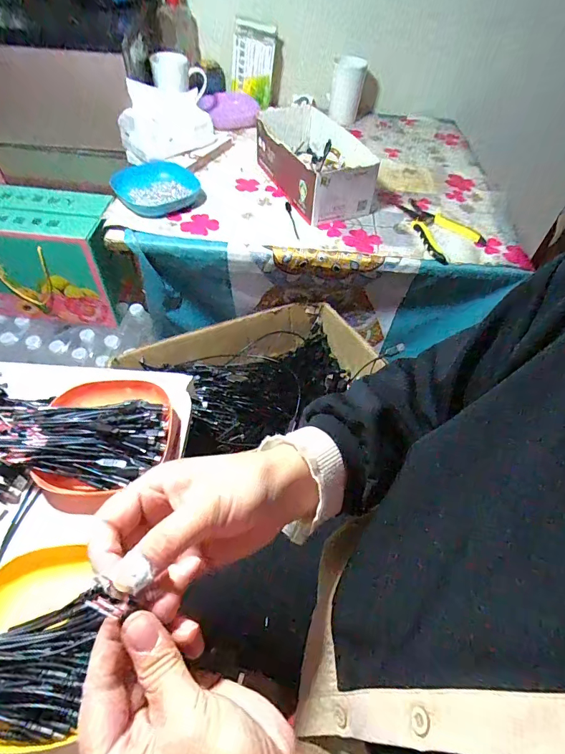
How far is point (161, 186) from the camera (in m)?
0.702
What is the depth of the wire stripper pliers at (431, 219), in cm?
72.5
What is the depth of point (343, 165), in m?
0.709
